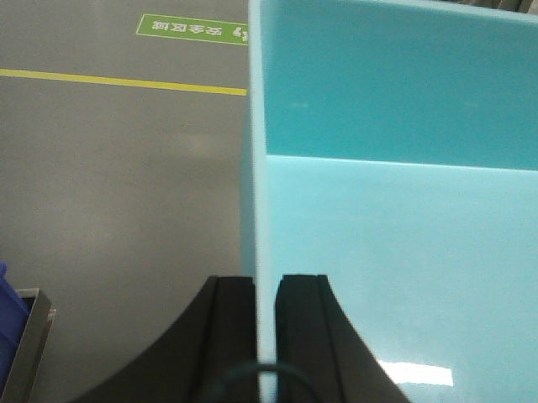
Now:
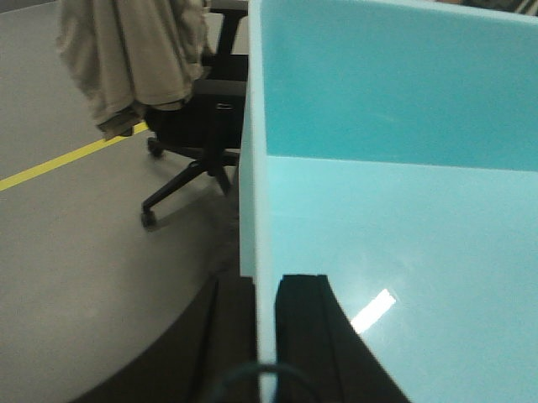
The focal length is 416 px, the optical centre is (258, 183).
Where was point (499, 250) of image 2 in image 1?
[504, 244]
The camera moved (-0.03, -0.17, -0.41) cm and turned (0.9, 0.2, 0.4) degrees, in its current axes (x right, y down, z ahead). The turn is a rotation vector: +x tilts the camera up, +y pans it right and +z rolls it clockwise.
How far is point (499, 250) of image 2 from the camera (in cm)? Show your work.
Same point in image 1: (504, 244)
Lens distortion: small
Without the rotation = (504, 244) rotated by (-0.9, -0.2, -0.4) degrees = (503, 249)
Disparity in x = 503 - 499 = 4 px, too small to triangulate
Estimated depth ~ 23.5 cm
